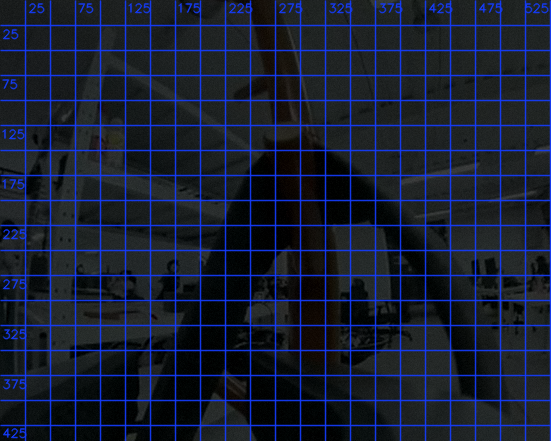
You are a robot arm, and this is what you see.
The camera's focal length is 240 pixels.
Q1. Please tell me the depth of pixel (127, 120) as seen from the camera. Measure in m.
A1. 0.89 m

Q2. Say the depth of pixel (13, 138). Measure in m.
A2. 2.88 m

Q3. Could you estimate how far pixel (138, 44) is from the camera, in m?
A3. 1.30 m

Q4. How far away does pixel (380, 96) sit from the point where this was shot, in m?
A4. 2.50 m

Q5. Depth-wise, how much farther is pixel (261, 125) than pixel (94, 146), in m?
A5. 2.30 m

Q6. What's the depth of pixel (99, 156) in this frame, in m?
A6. 0.52 m

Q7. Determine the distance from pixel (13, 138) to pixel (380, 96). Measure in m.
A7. 6.22 m

